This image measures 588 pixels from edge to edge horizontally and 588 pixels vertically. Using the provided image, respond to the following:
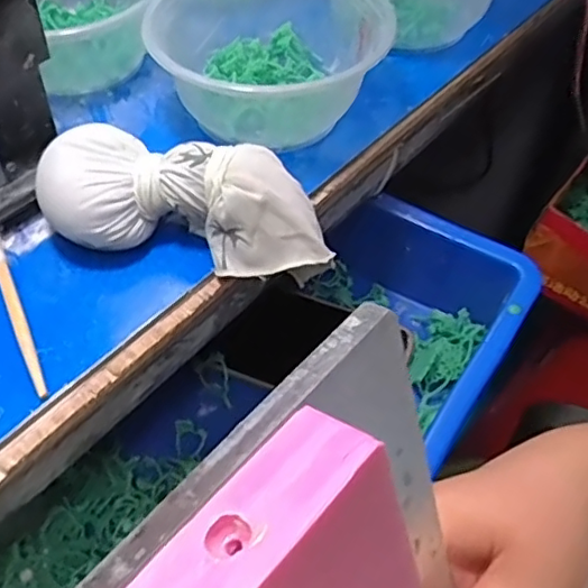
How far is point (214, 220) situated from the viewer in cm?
30.6

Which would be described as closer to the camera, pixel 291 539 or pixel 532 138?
pixel 291 539

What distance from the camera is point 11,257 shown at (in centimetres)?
31.8

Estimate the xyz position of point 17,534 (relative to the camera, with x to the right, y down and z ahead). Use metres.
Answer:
(-0.155, 0.134, 0.359)

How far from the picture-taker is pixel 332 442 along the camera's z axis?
134 mm

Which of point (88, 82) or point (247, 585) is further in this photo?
point (88, 82)

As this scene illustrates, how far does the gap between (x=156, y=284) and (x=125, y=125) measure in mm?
125

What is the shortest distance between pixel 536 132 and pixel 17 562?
0.91 m

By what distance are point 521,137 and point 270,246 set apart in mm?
812

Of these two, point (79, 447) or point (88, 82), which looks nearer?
point (79, 447)

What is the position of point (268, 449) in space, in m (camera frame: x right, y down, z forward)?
(-0.005, 0.032, 0.136)

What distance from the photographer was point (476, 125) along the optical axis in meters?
1.00

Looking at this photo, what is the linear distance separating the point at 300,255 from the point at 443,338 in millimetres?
162

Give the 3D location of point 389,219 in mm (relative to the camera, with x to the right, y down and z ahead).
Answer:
(63, -50, 440)

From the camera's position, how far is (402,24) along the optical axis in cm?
43.3

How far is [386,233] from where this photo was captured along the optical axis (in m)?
0.45

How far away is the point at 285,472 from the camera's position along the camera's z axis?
131 millimetres

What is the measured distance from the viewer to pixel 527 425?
0.50 metres

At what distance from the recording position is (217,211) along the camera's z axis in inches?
11.94

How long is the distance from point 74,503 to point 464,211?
946 mm

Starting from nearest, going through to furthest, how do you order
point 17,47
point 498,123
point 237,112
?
point 17,47 < point 237,112 < point 498,123

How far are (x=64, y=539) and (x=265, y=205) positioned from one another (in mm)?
220

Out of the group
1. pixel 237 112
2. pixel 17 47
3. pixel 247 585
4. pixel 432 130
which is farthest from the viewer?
pixel 432 130
